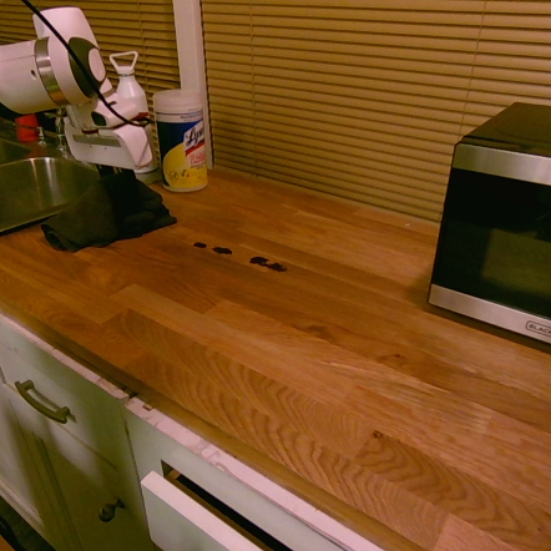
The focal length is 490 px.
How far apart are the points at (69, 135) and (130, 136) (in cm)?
17.5
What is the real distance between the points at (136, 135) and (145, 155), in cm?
3.5
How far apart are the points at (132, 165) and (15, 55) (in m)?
0.225
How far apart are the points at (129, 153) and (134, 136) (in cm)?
3.0
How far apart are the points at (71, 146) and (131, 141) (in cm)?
18.6
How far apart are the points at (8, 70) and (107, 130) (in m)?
0.164
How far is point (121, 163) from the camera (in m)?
0.859
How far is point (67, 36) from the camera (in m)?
0.701
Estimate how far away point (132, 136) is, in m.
0.816
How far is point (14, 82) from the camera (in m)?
0.693
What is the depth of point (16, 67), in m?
0.687
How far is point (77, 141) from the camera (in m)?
0.906
